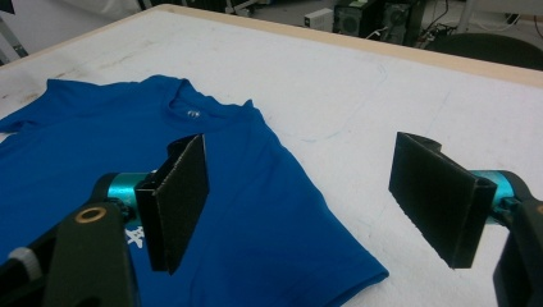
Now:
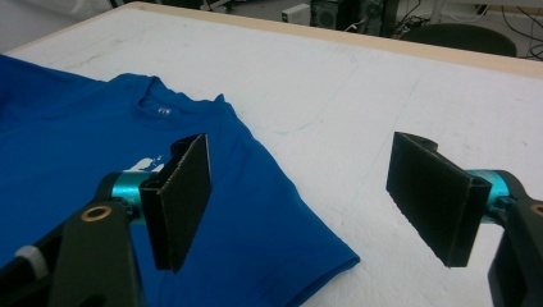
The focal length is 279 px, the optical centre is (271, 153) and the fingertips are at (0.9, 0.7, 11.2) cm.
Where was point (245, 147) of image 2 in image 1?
[273, 154]
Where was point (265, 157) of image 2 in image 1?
[293, 165]
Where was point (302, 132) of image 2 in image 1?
[330, 141]
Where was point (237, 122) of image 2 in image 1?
[265, 128]
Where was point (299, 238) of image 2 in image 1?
[326, 248]
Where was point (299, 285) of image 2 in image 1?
[326, 296]
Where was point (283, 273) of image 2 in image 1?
[310, 282]
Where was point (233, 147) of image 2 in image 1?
[261, 153]
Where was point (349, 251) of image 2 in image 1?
[377, 265]
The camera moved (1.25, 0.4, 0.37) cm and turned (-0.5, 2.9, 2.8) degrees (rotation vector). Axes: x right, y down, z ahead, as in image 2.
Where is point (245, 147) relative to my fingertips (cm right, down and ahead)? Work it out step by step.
In image 1: (273, 154)
Lens distortion: small
With the camera's turn undone = (273, 154) rotated by (0.5, -2.9, -2.8) degrees = (259, 152)
Disparity in x = 259 - 245 = 14 px
Pixels from centre = 259 - 271 = -12 px
Depth = (focal length · move right - pixels from centre · move ahead) / disparity = (279 · 1.25 - (-12) · 0.37) / 14 = (348.75 - (-4.44)) / 14 = 353.19 / 14 = 25.2 cm
Right of the camera = (x - centre x) · depth / focal length = (245 - 271) · 25.2 / 279 = -2.3 cm
Down from the camera = (y - centre y) · depth / focal length = (147 - 153) · 25.2 / 279 = -0.5 cm
From the fingertips = (right, down, depth) - fingertips = (-2.3, -0.5, 25.2) - (0.9, 0.7, 11.2) = (-3.2, -1.2, 14.0) cm
Between the fingers? no
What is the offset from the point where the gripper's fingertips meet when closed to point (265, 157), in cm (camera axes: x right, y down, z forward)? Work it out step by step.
In image 1: (293, 165)
Lens distortion: small
With the camera's turn undone = (293, 165) rotated by (0.5, -2.9, -2.8) degrees = (279, 162)
Disparity in x = 279 - 265 = 14 px
Pixels from centre = 279 - 271 = 8 px
Depth = (focal length · move right - pixels from centre · move ahead) / disparity = (279 · 1.25 - 8 · 0.37) / 14 = (348.75 - 2.96) / 14 = 345.79 / 14 = 24.7 cm
Right of the camera = (x - centre x) · depth / focal length = (265 - 271) · 24.7 / 279 = -0.5 cm
Down from the camera = (y - centre y) · depth / focal length = (157 - 153) · 24.7 / 279 = 0.4 cm
From the fingertips = (right, down, depth) - fingertips = (-0.5, 0.4, 24.7) - (0.9, 0.7, 11.2) = (-1.4, -0.3, 13.5) cm
Between the fingers? no
